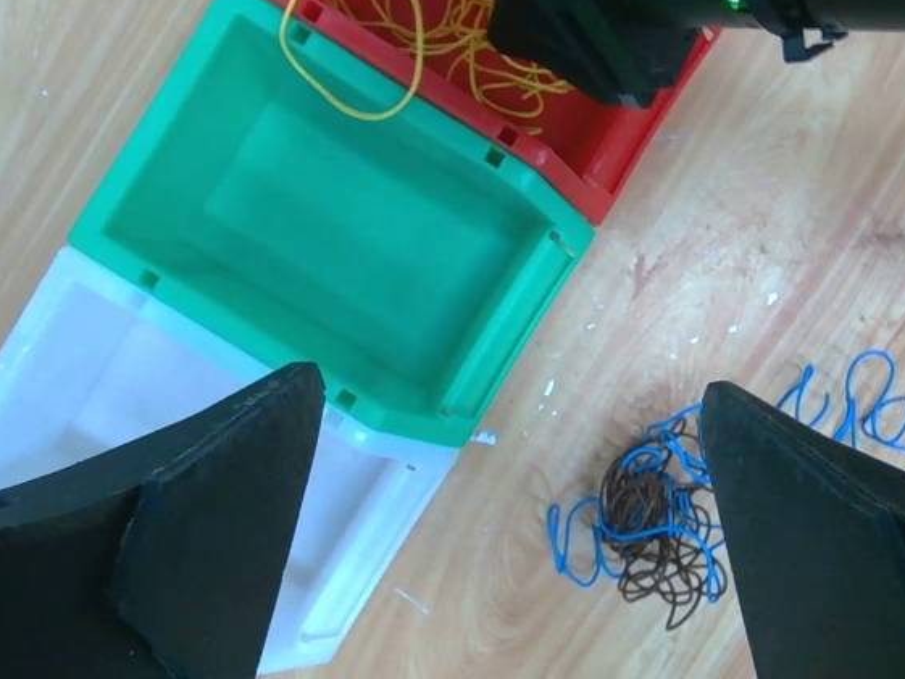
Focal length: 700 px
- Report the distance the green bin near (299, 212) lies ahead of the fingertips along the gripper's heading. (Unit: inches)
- Approximately 6.7 inches.
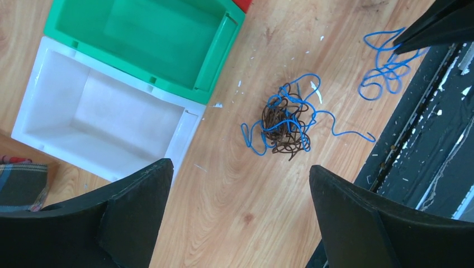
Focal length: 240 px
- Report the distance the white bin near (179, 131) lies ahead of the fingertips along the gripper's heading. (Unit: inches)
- Approximately 4.5 inches.
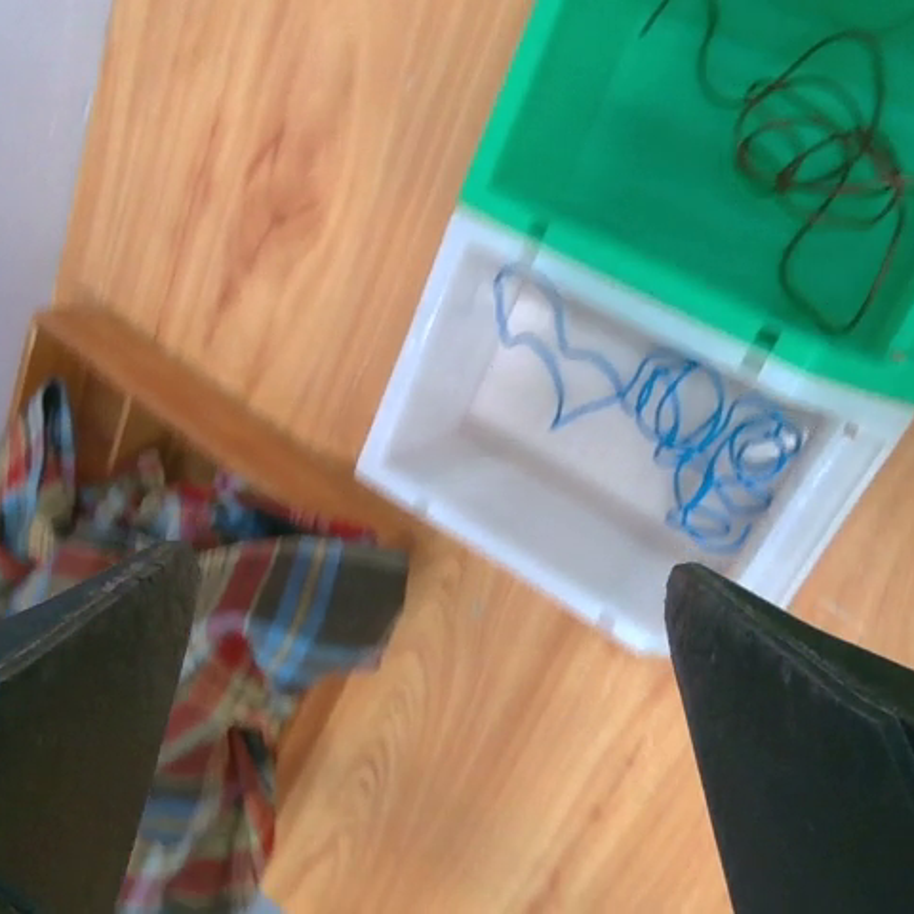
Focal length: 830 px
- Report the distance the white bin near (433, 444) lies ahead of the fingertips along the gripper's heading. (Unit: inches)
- Approximately 7.0 inches.
